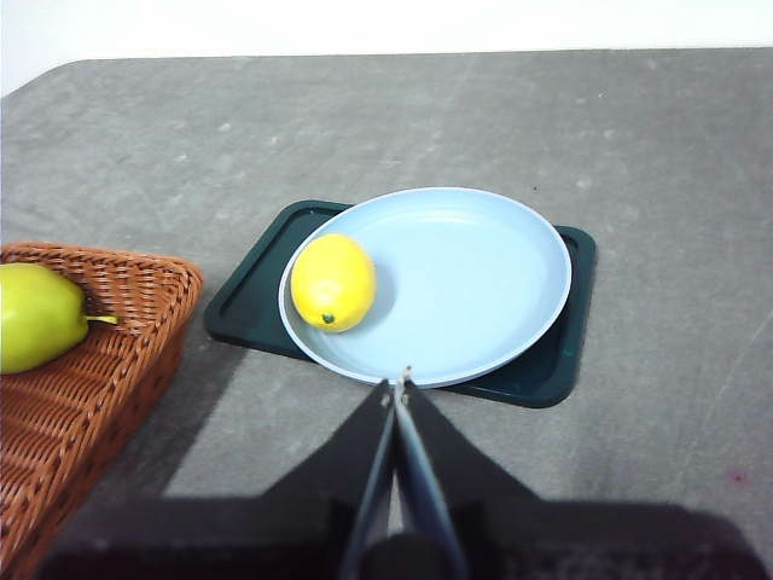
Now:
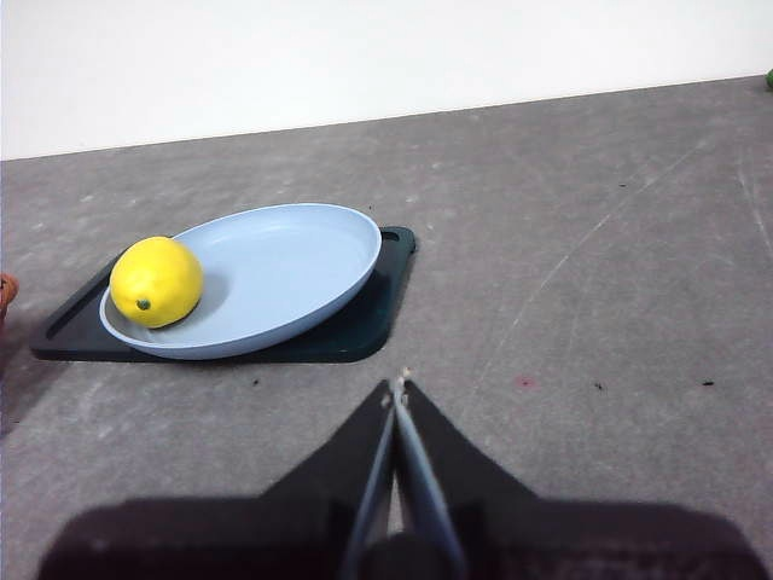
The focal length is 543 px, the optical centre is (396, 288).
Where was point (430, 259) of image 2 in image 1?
[614, 278]
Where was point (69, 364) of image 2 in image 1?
[245, 351]
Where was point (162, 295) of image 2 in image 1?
[345, 309]
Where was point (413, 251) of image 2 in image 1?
[593, 265]
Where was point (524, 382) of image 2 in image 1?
[737, 477]
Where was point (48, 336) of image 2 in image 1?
[221, 314]
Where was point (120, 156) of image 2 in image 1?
[248, 70]
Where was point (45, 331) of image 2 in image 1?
[218, 309]
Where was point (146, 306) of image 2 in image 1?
[331, 320]
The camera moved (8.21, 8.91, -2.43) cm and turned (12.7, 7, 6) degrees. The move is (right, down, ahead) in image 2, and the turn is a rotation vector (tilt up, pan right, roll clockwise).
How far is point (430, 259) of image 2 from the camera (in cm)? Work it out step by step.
Match in image 1: (614, 278)
Lens distortion: small
Without the rotation = (614, 278) rotated by (-12.7, -7, -6) degrees = (547, 379)
Disparity in y = 379 - 259 = 120 px
Pixels from centre = 379 - 288 = 91 px
Depth = (focal length × move down - pixels from centre × move ahead) / disparity = (543 × 8.91 - 91 × (-2.43)) / 120 = (4838.13 - (-221.13)) / 120 = 5059.26 / 120 = 42.2 cm
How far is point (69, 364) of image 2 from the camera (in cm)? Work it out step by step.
Match in image 1: (245, 351)
Lens distortion: small
Without the rotation = (245, 351) rotated by (-12.7, -7, -6) degrees = (174, 505)
Disparity in y = 505 - 364 = 141 px
Pixels from centre = 505 - 288 = 217 px
Depth = (focal length × move down - pixels from centre × move ahead) / disparity = (543 × 8.91 - 217 × (-2.43)) / 141 = (4838.13 - (-527.31)) / 141 = 5365.44 / 141 = 38.1 cm
